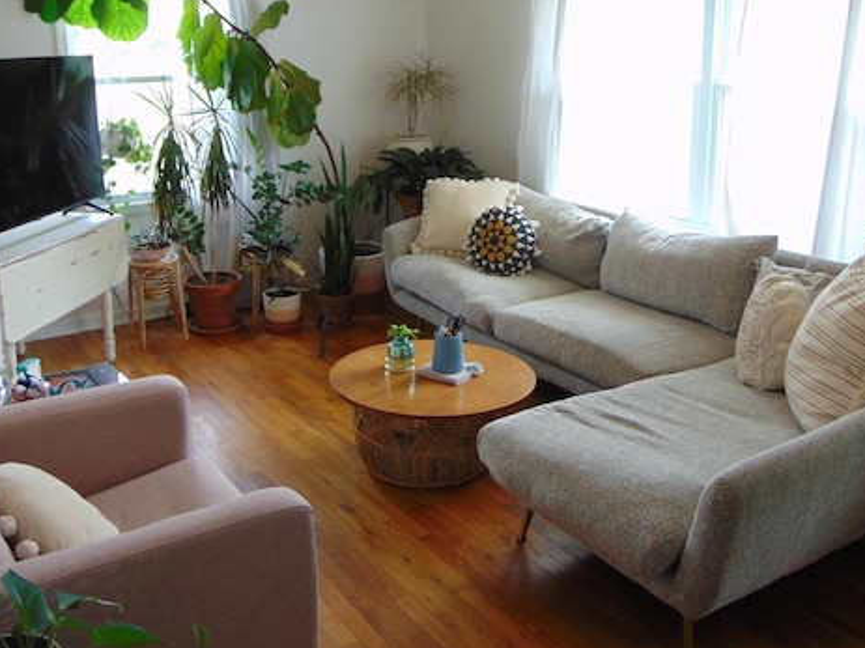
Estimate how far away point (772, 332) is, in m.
2.936
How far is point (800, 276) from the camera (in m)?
3.084
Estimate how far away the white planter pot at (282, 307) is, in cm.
488.3
